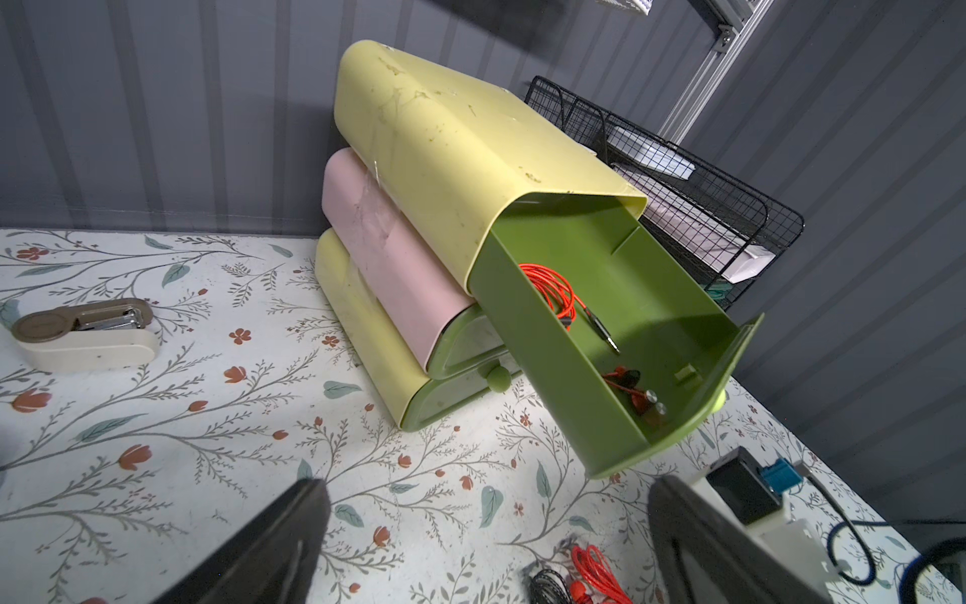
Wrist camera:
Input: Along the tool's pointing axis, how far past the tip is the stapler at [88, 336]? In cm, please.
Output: 13.5 cm
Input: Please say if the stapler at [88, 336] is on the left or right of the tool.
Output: Left
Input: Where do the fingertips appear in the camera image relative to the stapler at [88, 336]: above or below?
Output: Below
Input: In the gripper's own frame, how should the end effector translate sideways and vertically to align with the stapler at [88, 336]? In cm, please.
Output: 27.2 cm left, 3.7 cm down
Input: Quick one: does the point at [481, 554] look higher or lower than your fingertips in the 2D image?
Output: Lower
